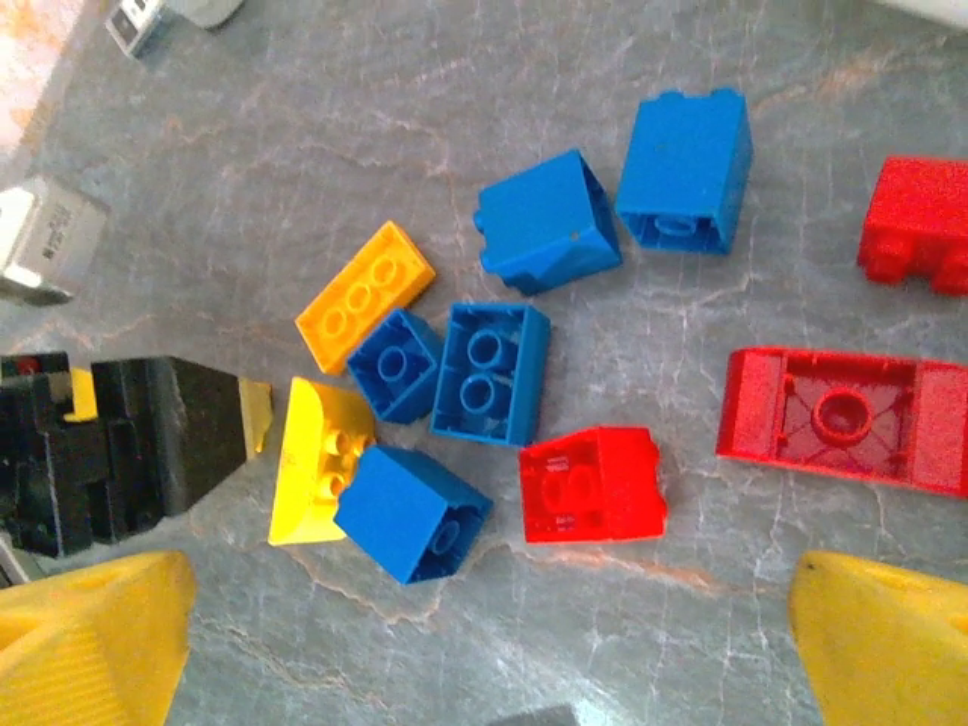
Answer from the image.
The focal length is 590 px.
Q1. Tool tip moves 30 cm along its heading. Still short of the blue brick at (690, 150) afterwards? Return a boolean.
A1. False

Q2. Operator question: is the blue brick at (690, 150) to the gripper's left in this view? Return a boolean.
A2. False

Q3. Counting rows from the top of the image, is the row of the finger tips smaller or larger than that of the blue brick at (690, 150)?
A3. The row number is larger for the finger tips.

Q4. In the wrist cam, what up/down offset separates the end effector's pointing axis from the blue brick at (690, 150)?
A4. A correction of 5.1 cm up.

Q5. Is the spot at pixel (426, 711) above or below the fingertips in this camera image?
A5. In the camera image, the spot at pixel (426, 711) is below the fingertips.

